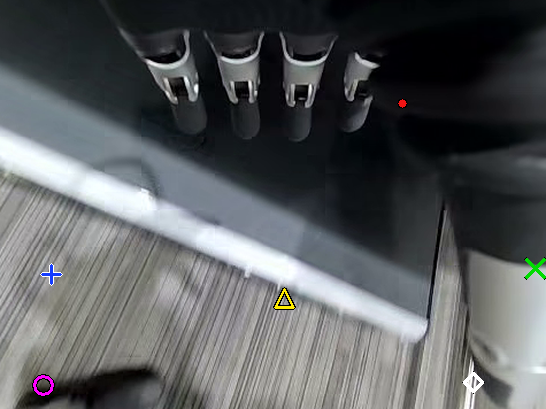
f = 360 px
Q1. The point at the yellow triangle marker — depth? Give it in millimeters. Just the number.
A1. 683

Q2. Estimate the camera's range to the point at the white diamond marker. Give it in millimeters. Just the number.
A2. 577

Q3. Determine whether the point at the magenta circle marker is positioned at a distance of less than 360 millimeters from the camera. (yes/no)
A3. no

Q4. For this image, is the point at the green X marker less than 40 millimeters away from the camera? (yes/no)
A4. no

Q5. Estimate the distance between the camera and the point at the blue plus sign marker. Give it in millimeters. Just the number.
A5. 557

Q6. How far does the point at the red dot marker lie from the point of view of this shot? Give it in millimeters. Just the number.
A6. 65

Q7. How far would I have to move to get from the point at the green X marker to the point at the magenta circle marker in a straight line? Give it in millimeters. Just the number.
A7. 631

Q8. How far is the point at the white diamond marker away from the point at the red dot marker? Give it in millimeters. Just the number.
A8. 677

